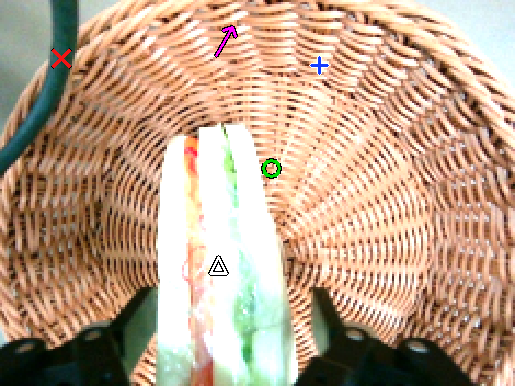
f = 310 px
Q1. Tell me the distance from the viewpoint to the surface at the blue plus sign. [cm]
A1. About 16.7 centimeters.

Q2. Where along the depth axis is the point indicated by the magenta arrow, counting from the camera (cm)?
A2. About 15.1 centimeters.

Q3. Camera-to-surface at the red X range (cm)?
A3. About 13.1 centimeters.

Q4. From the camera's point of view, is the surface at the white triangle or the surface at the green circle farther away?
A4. The surface at the green circle.

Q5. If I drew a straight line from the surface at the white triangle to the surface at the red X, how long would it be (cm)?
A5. About 10.9 centimeters.

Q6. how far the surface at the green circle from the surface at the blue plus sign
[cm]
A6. About 6.3 centimeters.

